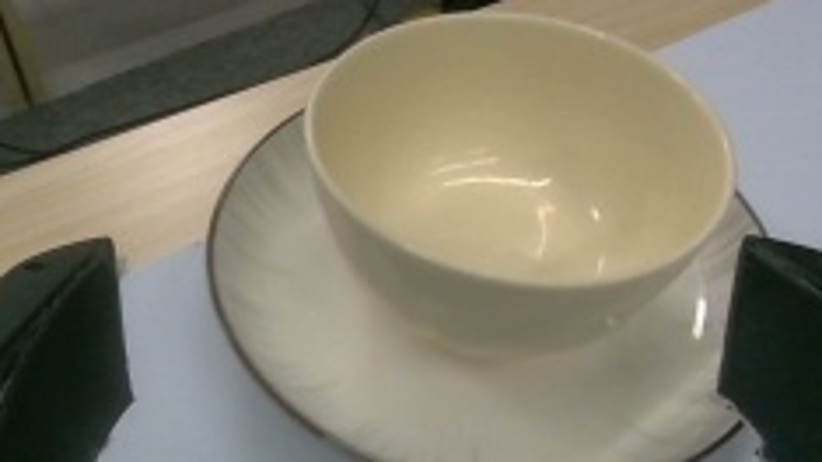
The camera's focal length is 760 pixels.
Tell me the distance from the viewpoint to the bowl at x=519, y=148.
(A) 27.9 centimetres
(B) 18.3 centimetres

(A) 27.9 centimetres

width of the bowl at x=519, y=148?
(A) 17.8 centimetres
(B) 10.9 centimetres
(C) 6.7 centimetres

(B) 10.9 centimetres

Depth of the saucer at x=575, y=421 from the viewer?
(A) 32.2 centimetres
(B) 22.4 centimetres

(B) 22.4 centimetres

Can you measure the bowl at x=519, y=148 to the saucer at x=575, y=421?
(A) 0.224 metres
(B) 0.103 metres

(B) 0.103 metres

